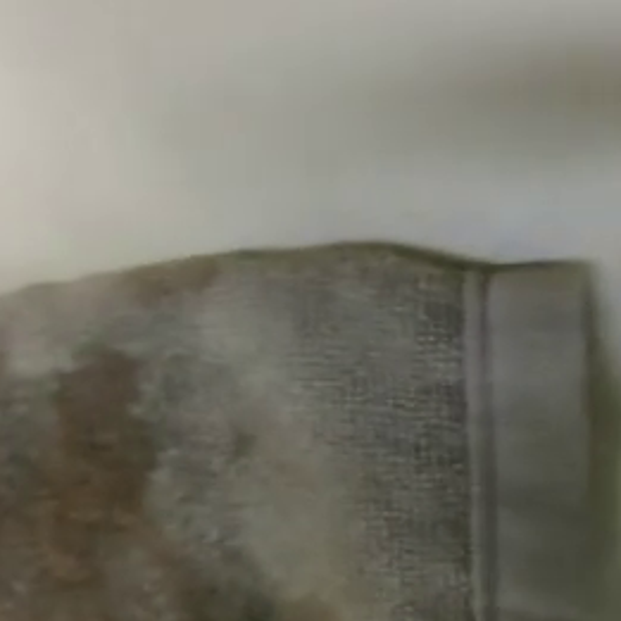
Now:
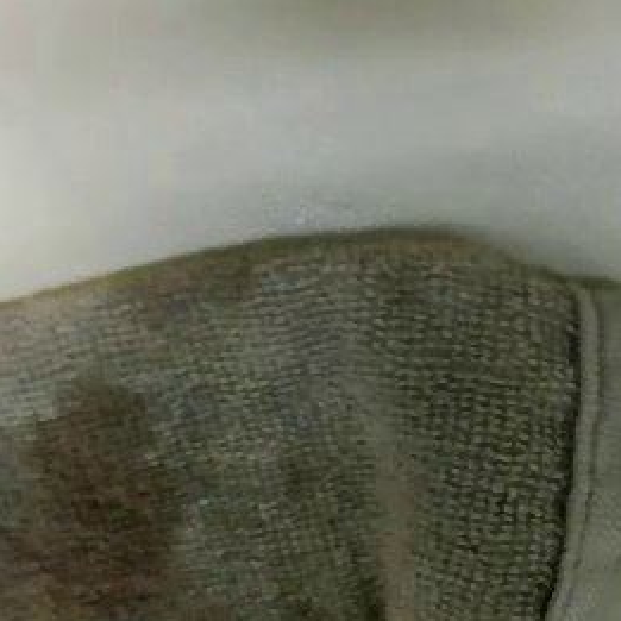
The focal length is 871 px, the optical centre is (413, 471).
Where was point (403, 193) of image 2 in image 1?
[454, 213]
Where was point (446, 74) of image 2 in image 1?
[494, 116]
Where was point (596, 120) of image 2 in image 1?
[619, 158]
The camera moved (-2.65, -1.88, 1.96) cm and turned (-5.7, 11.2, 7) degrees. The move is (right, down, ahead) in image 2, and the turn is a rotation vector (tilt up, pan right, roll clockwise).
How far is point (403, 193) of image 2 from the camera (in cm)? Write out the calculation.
Match in image 1: (454, 213)
Lens distortion: too large to triangulate
Estimated depth ≈ 12.4 cm
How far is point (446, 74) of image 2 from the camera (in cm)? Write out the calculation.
Match in image 1: (494, 116)
Lens distortion: too large to triangulate
Estimated depth ≈ 11.7 cm
